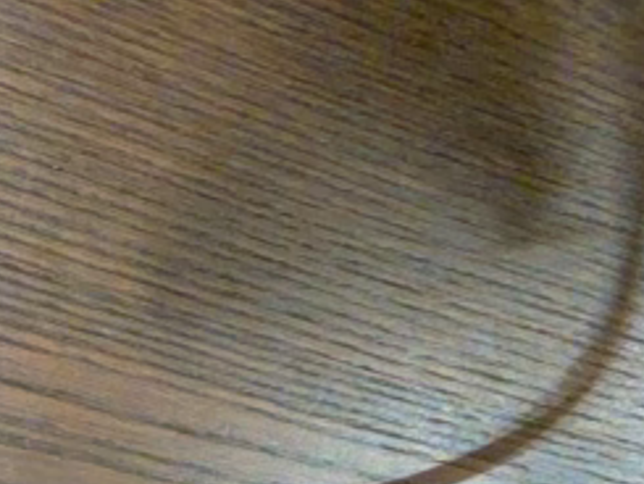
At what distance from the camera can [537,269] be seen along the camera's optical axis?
115 millimetres

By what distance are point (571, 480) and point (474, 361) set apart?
0.095 ft

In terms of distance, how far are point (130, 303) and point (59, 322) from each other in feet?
0.035

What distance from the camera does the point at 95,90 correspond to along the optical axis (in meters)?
0.102

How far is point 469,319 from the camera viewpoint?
0.389 ft

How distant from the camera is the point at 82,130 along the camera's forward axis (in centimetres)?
10.5

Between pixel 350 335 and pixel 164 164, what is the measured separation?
0.035 m

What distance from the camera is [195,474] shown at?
13.3cm

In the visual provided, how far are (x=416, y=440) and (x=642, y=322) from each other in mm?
37

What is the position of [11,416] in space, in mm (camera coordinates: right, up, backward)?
(-46, -26, -128)

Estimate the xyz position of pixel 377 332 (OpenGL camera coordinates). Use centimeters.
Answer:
(0.8, -1.3, -12.0)

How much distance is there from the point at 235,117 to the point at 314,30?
0.014 m

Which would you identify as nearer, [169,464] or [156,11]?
[156,11]

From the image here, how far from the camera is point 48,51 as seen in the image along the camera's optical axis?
3.92 inches

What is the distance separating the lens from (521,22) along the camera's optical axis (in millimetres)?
98

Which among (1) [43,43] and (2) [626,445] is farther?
(2) [626,445]

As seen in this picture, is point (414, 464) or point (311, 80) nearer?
point (311, 80)

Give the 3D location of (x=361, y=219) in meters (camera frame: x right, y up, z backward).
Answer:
(0.005, 0.003, -0.111)

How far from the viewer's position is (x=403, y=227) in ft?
0.365

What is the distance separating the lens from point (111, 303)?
11.7 centimetres
